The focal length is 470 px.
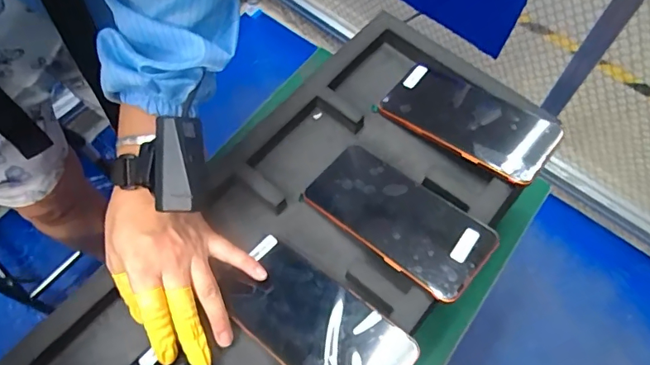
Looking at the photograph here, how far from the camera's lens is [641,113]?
887 mm

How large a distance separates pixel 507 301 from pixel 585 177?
32.3 cm

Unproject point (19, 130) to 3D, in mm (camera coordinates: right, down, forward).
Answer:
(-305, -52, 470)

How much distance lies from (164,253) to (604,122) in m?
0.957

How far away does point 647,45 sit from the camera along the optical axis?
2.517 ft

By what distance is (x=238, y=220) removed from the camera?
17.31 inches

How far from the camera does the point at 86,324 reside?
0.384 meters

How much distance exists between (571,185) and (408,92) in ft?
2.486

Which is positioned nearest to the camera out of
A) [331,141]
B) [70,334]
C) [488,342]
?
[70,334]

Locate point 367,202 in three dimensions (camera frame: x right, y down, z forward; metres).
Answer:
(0.038, 0.018, 0.420)

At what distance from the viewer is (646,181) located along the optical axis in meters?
0.980

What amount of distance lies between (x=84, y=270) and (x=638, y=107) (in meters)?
1.247

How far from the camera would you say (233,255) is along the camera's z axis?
0.379 m

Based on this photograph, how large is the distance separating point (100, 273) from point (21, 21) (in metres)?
0.886

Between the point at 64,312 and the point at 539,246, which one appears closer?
the point at 64,312

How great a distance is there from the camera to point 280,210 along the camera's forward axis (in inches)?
16.96

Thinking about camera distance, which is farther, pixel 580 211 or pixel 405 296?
pixel 580 211

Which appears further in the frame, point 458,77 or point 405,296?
point 458,77

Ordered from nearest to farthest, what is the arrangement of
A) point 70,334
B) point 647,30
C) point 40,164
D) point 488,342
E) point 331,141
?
point 70,334
point 331,141
point 40,164
point 647,30
point 488,342

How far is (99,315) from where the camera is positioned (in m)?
0.388

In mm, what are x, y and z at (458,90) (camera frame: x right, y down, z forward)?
(134, -92, 471)

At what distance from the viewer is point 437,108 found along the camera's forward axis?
0.466 metres

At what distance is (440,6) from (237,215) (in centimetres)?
68.6
